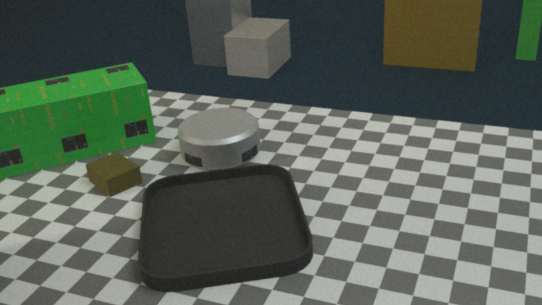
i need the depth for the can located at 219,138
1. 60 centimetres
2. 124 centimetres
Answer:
1. 60 centimetres
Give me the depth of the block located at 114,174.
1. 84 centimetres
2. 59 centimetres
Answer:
2. 59 centimetres
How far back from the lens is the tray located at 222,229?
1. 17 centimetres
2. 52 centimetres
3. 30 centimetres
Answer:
2. 52 centimetres
